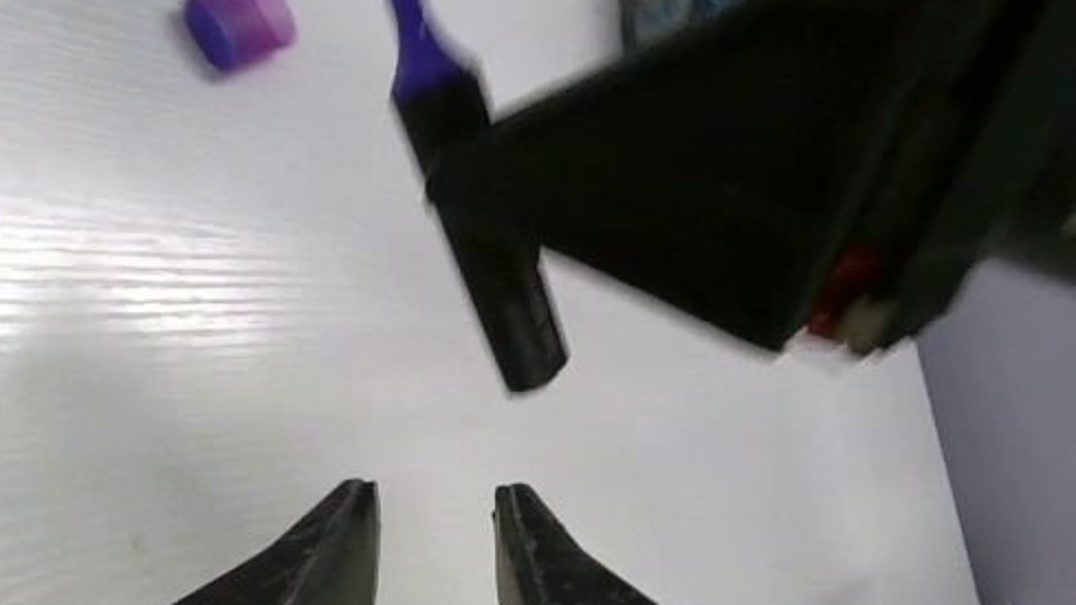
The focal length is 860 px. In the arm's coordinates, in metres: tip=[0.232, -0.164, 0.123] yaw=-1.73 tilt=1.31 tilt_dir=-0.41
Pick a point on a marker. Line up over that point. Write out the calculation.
Marker: pixel (493, 282)
Where the gripper would land: (150, 567)
Gap right in the image: about 0.025 m
Gap up in the image: about 0.053 m
Image right, in the arm's axes = (cos(yaw), sin(yaw)) = (cos(-1.73), sin(-1.73)) = (-0.159, -0.987)
Image up, in the arm's axes = (-sin(yaw), cos(yaw)) = (0.987, -0.159)
Move = gap right * image right + gap up * image up = 0.025 * (-0.159, -0.987) + 0.053 * (0.987, -0.159) = (0.048, -0.033) m
New position = tip + move = (0.232, -0.164) + (0.048, -0.033) = (0.280, -0.197) m
Length of the move = sqrt(0.048^2 + (-0.033)^2) = 0.058 m
Lined up already (within 0.02 m)? 0.058 >= 0.02, so no
